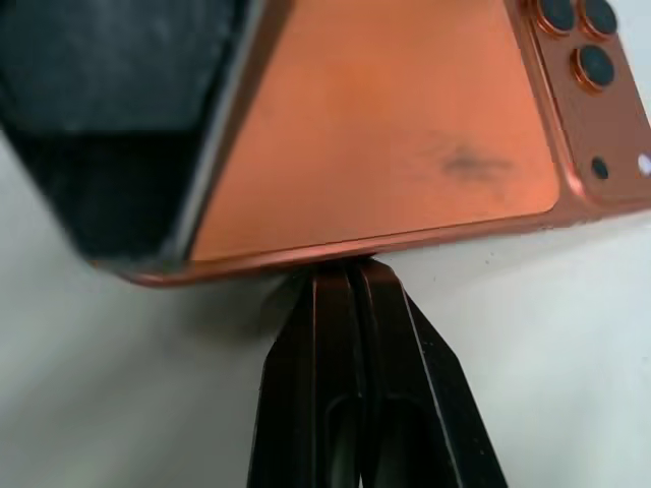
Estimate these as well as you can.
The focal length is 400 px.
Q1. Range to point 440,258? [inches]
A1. The depth is 4.4 in.

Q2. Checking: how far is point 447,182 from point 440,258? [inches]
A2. Estimated: 1.0 in.

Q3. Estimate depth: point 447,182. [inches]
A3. Looks like 3.8 in.

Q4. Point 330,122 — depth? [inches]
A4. About 3.5 in.

